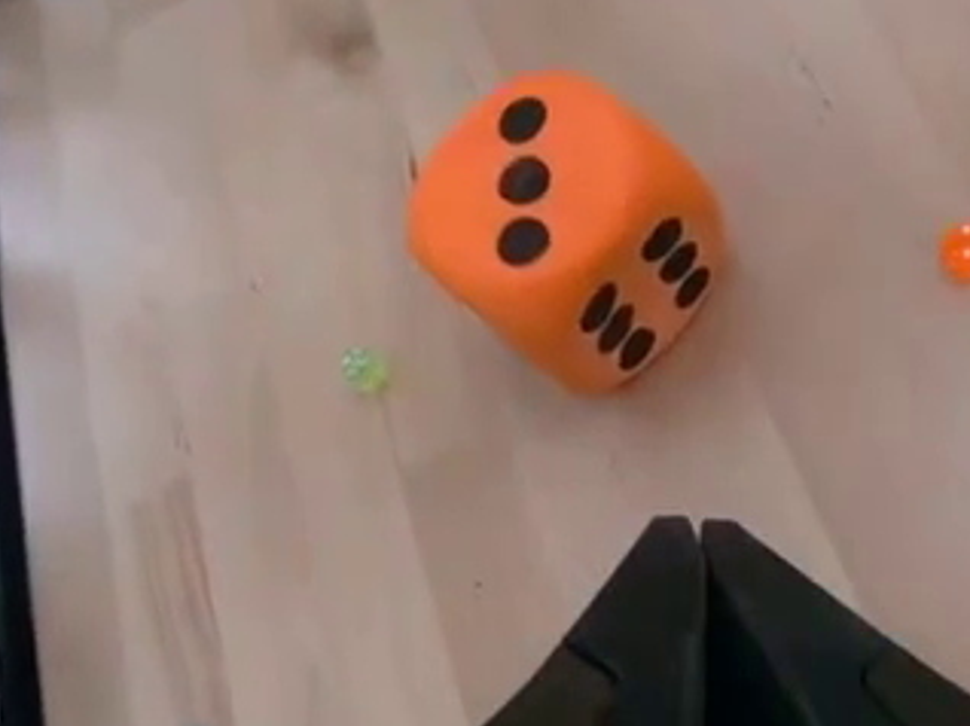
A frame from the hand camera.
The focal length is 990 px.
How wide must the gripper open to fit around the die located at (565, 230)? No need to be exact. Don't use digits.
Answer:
One hundred three millimetres
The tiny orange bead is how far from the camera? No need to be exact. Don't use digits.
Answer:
Three hundred twenty-six millimetres
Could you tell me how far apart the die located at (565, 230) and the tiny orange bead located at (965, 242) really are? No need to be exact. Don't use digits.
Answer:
One hundred thirty-five millimetres
